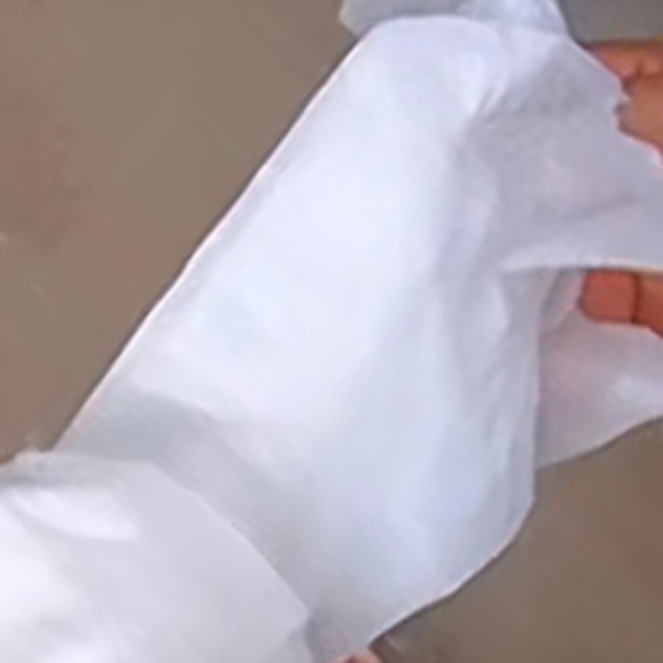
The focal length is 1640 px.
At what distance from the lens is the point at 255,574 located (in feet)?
1.281

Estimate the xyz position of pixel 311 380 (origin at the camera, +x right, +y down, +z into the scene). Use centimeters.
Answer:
(-0.5, 1.2, 38.8)

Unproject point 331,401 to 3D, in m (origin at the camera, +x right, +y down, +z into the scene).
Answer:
(0.000, 0.017, 0.389)

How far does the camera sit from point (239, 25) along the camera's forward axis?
174.0cm

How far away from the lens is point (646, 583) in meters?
1.387

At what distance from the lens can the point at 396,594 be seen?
0.396 meters

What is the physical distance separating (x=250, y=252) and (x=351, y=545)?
0.076 meters

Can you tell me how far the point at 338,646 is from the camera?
1.319 feet

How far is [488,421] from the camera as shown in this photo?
1.184 ft

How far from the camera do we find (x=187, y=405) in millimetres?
398

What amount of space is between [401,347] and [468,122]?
0.054 metres

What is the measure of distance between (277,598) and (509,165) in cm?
11.7

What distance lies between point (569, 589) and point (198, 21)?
729 mm

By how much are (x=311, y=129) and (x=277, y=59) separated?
4.546 feet

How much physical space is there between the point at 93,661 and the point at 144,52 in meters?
1.411

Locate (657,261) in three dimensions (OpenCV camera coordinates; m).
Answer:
(0.066, -0.014, 0.336)

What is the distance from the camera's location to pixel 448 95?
0.370 meters

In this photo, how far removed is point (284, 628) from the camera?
0.388 meters
